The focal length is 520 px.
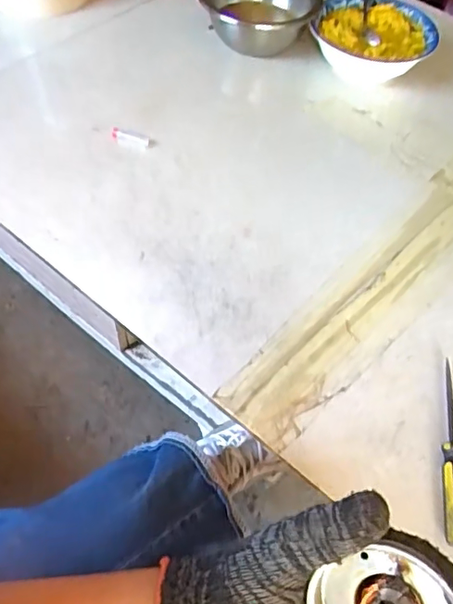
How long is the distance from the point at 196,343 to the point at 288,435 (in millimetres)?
123

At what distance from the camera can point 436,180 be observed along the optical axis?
0.635m

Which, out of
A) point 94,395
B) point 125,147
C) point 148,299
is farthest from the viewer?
point 94,395

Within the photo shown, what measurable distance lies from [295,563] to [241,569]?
0.028m

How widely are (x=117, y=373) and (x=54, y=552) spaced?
654 millimetres

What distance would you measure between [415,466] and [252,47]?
0.602 meters

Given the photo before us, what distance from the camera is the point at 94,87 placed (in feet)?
2.418

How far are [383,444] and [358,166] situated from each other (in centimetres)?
36.1

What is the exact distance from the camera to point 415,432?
461 mm

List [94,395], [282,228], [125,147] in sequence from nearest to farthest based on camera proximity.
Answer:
1. [282,228]
2. [125,147]
3. [94,395]

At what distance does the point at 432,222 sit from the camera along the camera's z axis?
59.4cm

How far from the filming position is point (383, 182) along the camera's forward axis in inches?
25.07

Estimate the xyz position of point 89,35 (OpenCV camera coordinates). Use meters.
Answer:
(-0.208, -0.405, 0.808)

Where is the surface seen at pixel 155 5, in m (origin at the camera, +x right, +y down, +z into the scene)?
(-0.109, -0.453, 0.808)

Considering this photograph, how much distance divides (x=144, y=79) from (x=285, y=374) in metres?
0.490

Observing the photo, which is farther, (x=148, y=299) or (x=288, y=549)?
(x=148, y=299)

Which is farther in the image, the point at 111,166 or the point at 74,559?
the point at 111,166

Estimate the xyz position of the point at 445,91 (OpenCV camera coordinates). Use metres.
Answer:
(0.303, -0.292, 0.724)

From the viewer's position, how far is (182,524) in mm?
327

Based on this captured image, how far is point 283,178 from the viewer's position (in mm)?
651

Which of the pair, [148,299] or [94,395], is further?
[94,395]

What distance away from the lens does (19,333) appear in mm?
1015

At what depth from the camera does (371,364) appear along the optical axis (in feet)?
1.634
